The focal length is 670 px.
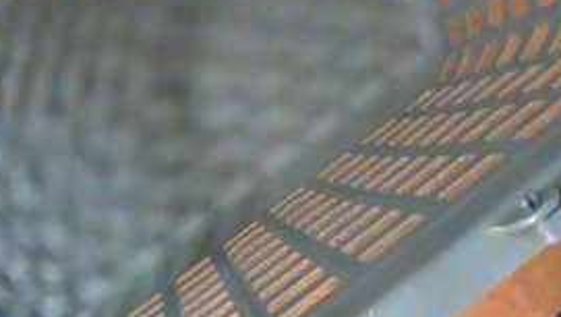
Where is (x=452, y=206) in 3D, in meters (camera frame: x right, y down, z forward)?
(0.055, 0.015, 0.224)

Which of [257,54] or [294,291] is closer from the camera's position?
[294,291]

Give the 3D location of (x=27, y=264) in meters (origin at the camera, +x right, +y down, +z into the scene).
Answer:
(-0.163, 0.068, 0.426)

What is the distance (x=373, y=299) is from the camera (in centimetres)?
20.5

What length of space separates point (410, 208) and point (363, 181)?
9.1 centimetres

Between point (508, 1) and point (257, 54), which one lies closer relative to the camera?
point (508, 1)

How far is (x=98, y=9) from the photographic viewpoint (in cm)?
43.8

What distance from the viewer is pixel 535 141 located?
22.8cm

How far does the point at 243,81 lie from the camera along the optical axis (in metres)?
0.451

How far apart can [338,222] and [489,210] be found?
10.2 cm

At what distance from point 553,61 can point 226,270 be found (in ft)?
0.625

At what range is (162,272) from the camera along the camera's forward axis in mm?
437

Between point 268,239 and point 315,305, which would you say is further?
point 268,239

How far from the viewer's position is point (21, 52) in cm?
43.0

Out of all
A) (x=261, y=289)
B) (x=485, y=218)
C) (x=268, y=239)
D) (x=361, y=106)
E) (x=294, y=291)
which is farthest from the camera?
(x=361, y=106)

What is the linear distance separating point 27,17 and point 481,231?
13.38 inches

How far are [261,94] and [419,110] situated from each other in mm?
103

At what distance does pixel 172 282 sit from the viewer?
42.8 centimetres

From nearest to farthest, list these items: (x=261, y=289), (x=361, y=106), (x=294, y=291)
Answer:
(x=294, y=291) < (x=261, y=289) < (x=361, y=106)

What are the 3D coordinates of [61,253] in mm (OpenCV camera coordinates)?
(-143, 62, 429)

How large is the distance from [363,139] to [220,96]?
0.100m

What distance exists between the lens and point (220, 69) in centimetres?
44.9

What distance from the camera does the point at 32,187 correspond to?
428 mm
